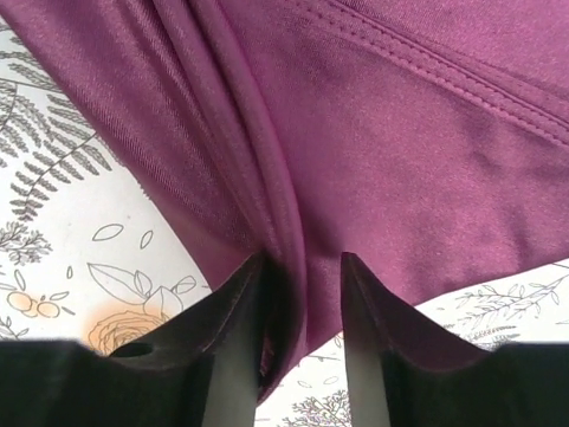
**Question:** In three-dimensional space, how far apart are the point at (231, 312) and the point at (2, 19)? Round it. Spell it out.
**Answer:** eleven centimetres

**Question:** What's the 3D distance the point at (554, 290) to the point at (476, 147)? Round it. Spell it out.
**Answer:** eight centimetres

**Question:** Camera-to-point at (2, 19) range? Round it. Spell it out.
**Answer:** thirteen centimetres

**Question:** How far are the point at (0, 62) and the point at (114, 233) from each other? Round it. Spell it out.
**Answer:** six centimetres

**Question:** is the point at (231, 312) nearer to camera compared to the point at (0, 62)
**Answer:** yes

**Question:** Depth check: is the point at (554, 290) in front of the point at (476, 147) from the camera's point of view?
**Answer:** no

